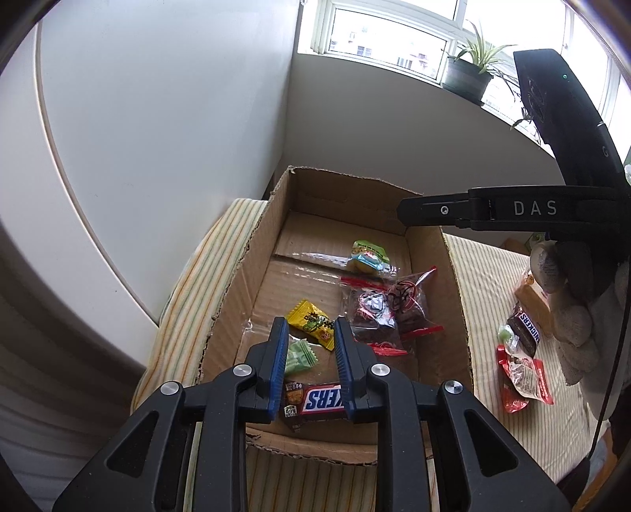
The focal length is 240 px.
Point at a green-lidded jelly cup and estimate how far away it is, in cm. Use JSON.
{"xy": [366, 256], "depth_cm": 22.2}
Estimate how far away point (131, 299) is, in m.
0.12
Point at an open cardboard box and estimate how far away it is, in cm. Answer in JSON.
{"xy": [241, 275], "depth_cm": 16.1}
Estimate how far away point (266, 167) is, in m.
0.50
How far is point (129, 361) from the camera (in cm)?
11.9
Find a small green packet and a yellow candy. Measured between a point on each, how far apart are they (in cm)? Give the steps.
Small green packet: at (299, 357), depth ≈ 17.0 cm
Yellow candy: at (311, 322), depth ≈ 19.0 cm
Gap across the image ≈ 2.3 cm
Depth gap = 19.0 − 17.0 = 2.0 cm
Total distance = √(gap across the image² + depth gap²) = √(2.3² + 2.0²) = 3.0 cm
